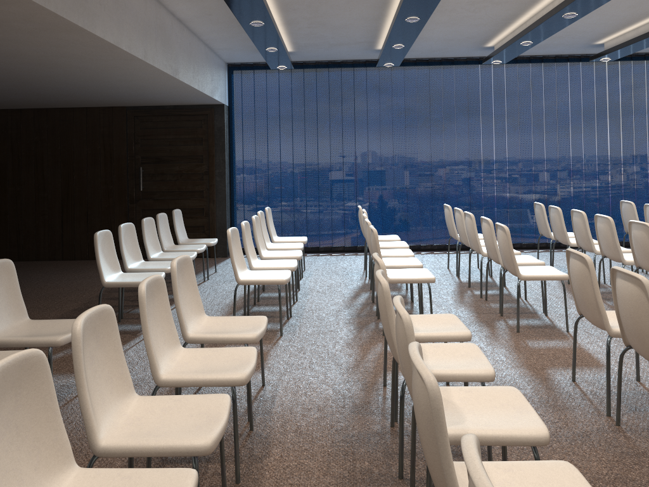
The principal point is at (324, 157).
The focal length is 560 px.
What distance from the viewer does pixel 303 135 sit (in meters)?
9.13

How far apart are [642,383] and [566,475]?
7.59 ft

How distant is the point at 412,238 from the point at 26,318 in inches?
251

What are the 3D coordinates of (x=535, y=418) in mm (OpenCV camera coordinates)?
(805, 997, 2122)

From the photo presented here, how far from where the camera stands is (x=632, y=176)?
29.5 ft

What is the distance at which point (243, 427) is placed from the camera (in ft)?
10.1

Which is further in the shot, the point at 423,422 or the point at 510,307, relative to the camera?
the point at 510,307

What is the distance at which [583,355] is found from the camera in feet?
13.5

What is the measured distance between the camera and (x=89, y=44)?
4481mm

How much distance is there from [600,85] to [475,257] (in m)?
3.49

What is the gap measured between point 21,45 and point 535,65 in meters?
7.45

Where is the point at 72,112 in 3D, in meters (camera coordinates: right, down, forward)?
(-4.06, -0.73, 8.95)

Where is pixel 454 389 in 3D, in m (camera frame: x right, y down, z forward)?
(0.56, 1.00, 2.40)

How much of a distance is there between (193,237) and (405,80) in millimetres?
4264

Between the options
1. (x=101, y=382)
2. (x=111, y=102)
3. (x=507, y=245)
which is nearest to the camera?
(x=101, y=382)

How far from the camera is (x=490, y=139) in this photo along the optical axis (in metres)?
9.05

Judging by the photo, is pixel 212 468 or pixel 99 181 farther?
pixel 99 181

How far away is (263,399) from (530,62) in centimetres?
734

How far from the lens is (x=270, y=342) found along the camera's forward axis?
4.58m

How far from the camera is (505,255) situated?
192 inches

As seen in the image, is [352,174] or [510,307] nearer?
[510,307]

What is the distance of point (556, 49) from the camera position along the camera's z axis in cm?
857

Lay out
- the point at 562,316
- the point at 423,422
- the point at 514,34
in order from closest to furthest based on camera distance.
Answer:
the point at 423,422 < the point at 562,316 < the point at 514,34
